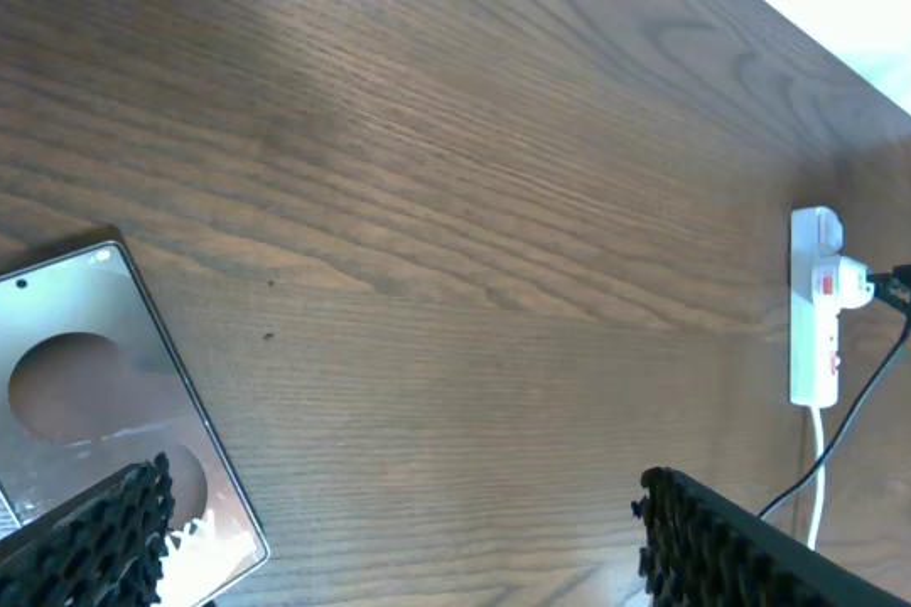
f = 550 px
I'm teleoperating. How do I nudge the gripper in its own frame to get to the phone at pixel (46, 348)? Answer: 5.8 in left; 1.5 in down; 4.5 in forward.
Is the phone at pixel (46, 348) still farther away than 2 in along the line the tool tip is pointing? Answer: Yes.
